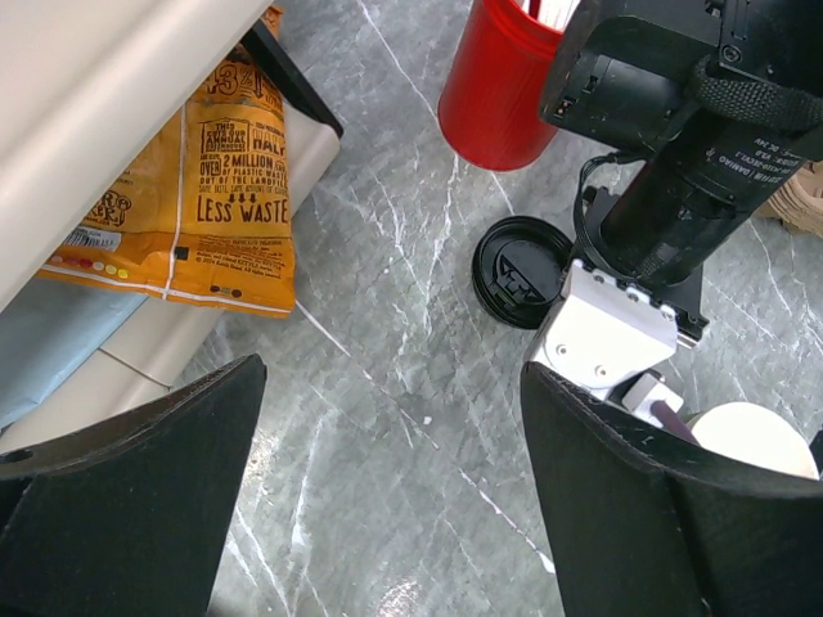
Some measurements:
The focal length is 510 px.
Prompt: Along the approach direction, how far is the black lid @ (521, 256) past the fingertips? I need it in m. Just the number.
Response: 0.216

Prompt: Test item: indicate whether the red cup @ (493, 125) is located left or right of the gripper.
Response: right

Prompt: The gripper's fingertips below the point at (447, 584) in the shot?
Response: no

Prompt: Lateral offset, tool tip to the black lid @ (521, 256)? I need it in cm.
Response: right by 9.4

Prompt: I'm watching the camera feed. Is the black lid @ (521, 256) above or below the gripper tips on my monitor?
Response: above

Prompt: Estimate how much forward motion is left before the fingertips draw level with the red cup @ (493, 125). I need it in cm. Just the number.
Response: 28.3

